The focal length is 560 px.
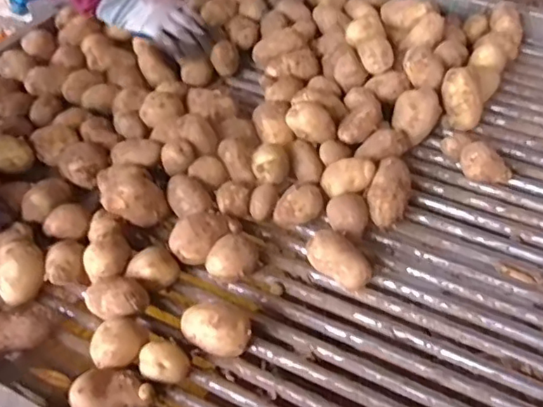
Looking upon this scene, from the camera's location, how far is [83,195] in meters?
0.80

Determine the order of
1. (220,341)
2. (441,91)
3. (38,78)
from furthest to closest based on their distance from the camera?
(38,78)
(441,91)
(220,341)

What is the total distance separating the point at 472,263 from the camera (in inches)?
27.50

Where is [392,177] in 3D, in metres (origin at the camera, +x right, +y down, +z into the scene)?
(0.160, -0.033, 0.732)

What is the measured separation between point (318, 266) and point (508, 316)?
0.23m

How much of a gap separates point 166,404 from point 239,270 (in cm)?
17.4

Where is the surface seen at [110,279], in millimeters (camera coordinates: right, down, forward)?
(-184, 89, 653)

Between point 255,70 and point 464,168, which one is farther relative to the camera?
point 255,70

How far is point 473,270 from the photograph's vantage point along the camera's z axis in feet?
2.27

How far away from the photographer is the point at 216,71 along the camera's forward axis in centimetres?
99.1

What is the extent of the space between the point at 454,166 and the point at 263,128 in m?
0.29

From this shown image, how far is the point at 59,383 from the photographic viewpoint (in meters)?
0.63

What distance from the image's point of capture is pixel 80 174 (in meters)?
0.78

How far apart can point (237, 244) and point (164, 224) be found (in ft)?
0.49

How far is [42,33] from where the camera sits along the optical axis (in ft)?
3.44

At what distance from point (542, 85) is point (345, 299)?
53.6cm

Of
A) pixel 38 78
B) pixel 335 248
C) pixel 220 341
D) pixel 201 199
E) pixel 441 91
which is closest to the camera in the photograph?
pixel 220 341

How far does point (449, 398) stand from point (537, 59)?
2.171 feet

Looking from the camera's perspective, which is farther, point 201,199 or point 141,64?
point 141,64

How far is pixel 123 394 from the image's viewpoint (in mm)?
577

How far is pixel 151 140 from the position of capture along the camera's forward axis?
0.82m

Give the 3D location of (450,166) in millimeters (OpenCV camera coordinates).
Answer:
(265, -54, 817)

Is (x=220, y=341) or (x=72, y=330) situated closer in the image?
(x=220, y=341)
